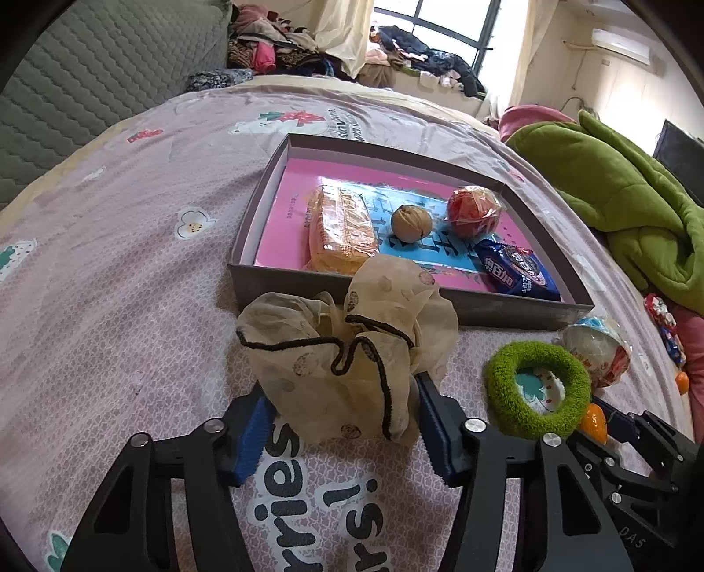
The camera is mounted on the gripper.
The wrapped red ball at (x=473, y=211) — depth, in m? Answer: 0.201 metres
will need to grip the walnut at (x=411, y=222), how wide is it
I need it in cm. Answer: 3.4 centimetres
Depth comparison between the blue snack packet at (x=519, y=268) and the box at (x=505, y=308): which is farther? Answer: the blue snack packet
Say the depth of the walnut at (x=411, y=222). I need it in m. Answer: 0.194 metres
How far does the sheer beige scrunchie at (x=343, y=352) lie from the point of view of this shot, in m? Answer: 0.096 metres
